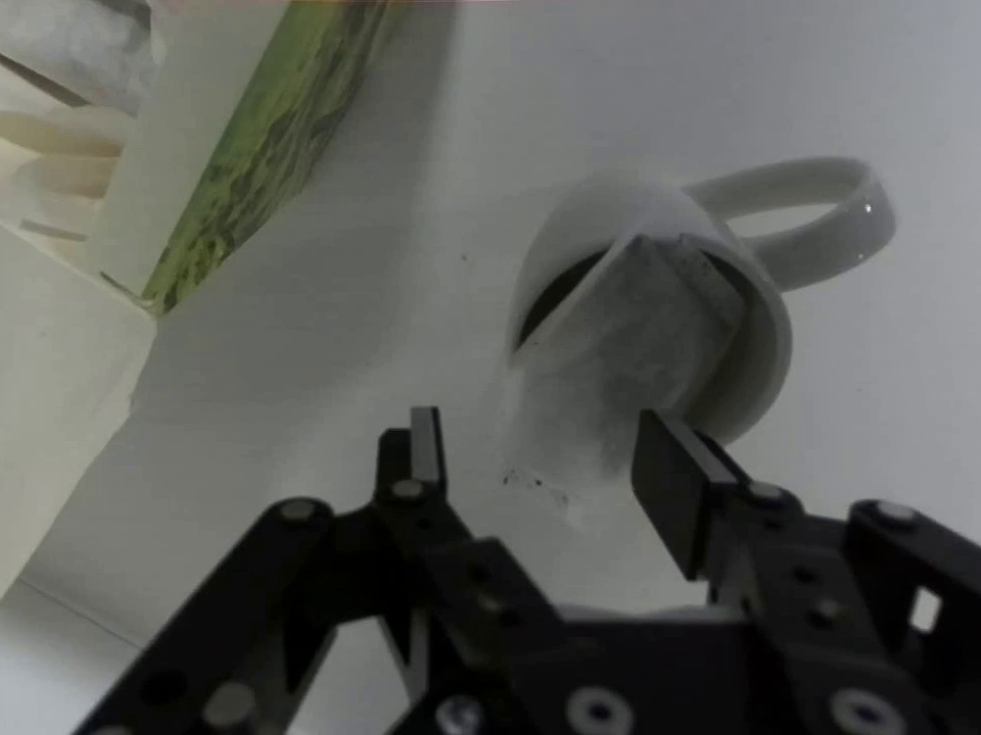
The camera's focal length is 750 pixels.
Question: Is the width of the tea bag at pixel column 623, row 350 over 7 cm?
Answer: No

Question: i want the tea bag at pixel column 623, row 350 where the mug at pixel column 564, row 261 is. how far left/right, up/down and forward/back in camera terms?
Answer: 1 cm left, 2 cm up, 0 cm forward

